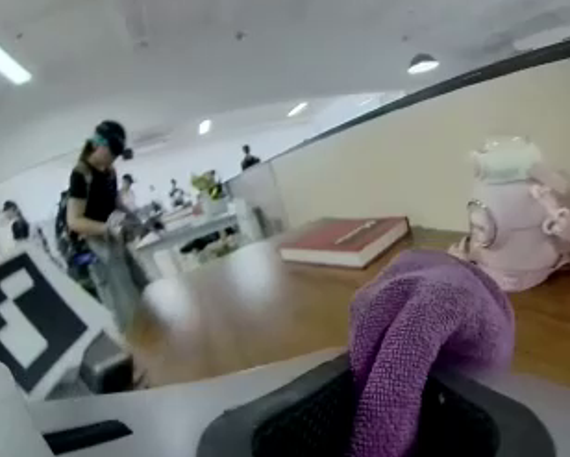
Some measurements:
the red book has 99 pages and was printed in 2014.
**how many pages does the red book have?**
the red book has 99 pages.

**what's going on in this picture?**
a gripper is holding a purple cloth over a wooden table in a bright open room, with people working in the background.

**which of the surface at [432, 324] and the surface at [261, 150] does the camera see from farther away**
The surface at [261, 150]

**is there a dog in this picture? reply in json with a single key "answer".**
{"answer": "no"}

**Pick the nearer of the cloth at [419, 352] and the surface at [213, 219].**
The cloth at [419, 352]

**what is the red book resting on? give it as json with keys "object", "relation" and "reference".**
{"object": "red book", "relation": "on", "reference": "wooden table"}

